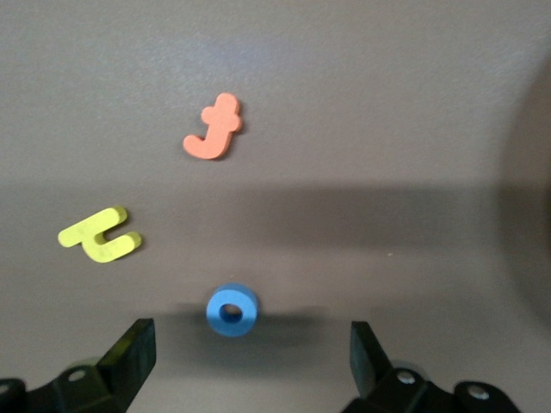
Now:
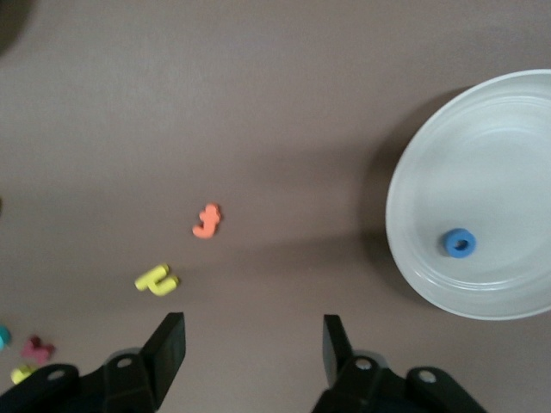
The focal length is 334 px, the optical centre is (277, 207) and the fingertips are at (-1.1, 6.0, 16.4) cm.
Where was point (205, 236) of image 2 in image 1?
[208, 156]
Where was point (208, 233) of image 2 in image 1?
[214, 151]
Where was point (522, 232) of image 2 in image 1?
out of view
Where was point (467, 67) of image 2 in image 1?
out of view
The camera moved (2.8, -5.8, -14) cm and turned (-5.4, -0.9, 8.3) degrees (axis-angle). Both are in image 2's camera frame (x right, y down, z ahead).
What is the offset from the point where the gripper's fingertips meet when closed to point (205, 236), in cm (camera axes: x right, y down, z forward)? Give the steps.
Same point in image 1: (208, 156)
Lens distortion: small
Corrected for the turn = (208, 156) rotated by (5.4, 0.9, -8.3) degrees = (203, 134)
Shift in y = 134 - 236 = -102 px
Pixels from centre = 134 - 207 = -73 px
Depth = (focal length · move down - pixels from centre · move ahead) / shift = (334 · (-5.8) - (-73) · (-14)) / (-102) = (-1937.2 - 1022) / (-102) = -2959.2 / (-102) = 29.0 cm
Right of the camera = (x - centre x) · depth / focal length = (205 - 277) · 29.0 / 334 = -6.3 cm
Down from the camera = (y - centre y) · depth / focal length = (236 - 207) · 29.0 / 334 = 2.5 cm
From the fingertips = (right, down, depth) - fingertips = (-6.3, 2.5, 29.0) - (-1.1, 6.0, 16.4) = (-5.2, -3.5, 12.6) cm
If I closed now, would that point be between the fingertips? no
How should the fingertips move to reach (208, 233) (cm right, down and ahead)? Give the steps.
Same point in image 1: (214, 151)
Lens distortion: small
Corrected for the turn = (214, 151) rotated by (5.4, 0.9, -8.3) degrees = (208, 128)
Shift in y = 128 - 233 = -105 px
Pixels from centre = 128 - 207 = -79 px
Depth = (focal length · move down - pixels from centre · move ahead) / shift = (334 · (-5.8) - (-79) · (-14)) / (-105) = (-1937.2 - 1106) / (-105) = -3043.2 / (-105) = 29.0 cm
Right of the camera = (x - centre x) · depth / focal length = (208 - 277) · 29.0 / 334 = -6.0 cm
Down from the camera = (y - centre y) · depth / focal length = (233 - 207) · 29.0 / 334 = 2.3 cm
From the fingertips = (right, down, depth) - fingertips = (-6.0, 2.3, 29.0) - (-1.1, 6.0, 16.4) = (-4.9, -3.7, 12.6) cm
If I closed now, would that point be between the fingertips? no
